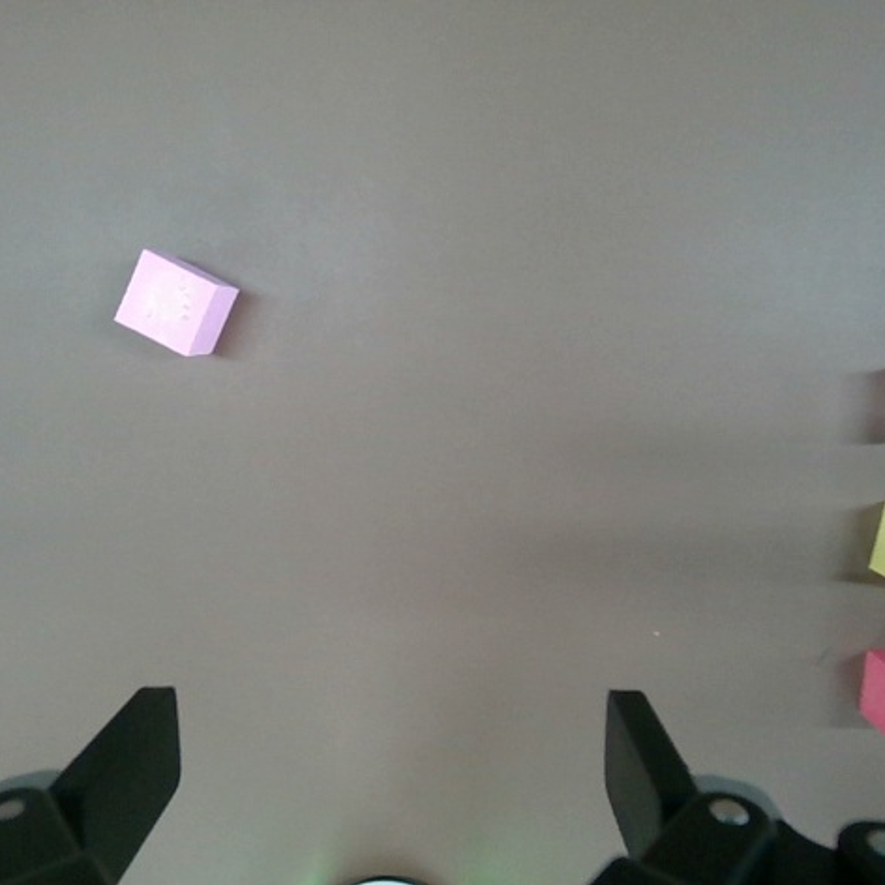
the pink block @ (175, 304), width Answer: 7.7 centimeters
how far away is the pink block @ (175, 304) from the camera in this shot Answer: 55.4 centimeters
